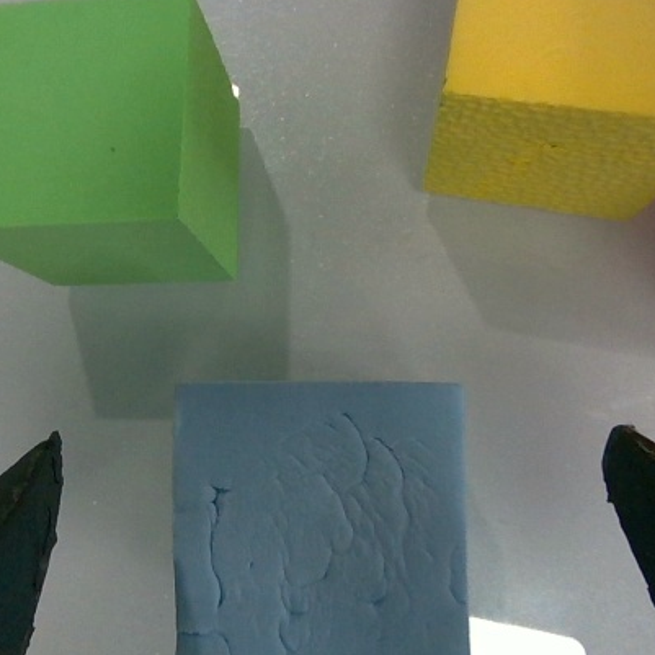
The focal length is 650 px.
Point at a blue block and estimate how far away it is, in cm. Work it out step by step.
Pixel: (319, 525)
Edges: (173, 534), (464, 534)
Apparent size = 464 - 173 = 291 px
True size ≈ 5.7 cm
Depth = focal length * true size / apparent size = 650 * 5.7 / 291 = 12.7 cm
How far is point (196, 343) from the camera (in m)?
0.21
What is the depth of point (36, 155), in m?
0.15
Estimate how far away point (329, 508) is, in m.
0.13
